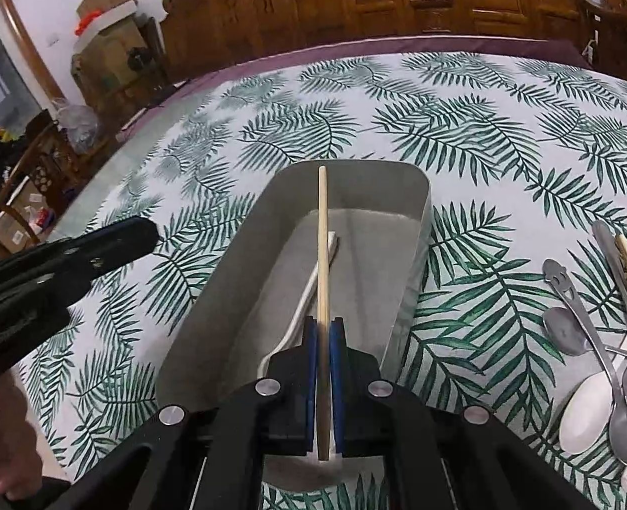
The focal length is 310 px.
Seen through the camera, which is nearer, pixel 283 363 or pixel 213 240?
pixel 283 363

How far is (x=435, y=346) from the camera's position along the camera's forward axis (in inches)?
6.85

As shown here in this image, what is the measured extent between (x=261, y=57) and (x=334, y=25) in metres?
0.413

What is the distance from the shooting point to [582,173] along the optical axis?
0.666 feet

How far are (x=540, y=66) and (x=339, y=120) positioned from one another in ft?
1.264

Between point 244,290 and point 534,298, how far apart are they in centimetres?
20.7

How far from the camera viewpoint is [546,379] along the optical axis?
0.437 ft

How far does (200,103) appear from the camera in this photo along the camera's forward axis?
0.657m

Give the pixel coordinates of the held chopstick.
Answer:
[323,255]

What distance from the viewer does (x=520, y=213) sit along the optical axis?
0.207 meters

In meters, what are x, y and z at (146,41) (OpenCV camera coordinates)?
(-1.082, -1.349, 1.394)

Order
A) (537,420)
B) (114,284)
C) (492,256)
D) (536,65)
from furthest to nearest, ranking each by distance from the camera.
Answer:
(536,65), (114,284), (492,256), (537,420)

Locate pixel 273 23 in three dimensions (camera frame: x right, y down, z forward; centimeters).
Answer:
(-19.1, -105.0, 110.1)

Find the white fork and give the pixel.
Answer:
(297, 314)

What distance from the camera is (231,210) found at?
326 millimetres

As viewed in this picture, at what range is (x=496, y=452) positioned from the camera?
0.167 feet

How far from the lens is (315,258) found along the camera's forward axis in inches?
9.58

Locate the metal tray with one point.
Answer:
(405, 264)

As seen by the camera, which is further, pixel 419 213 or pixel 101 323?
pixel 101 323

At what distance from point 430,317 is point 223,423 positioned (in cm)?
15.5
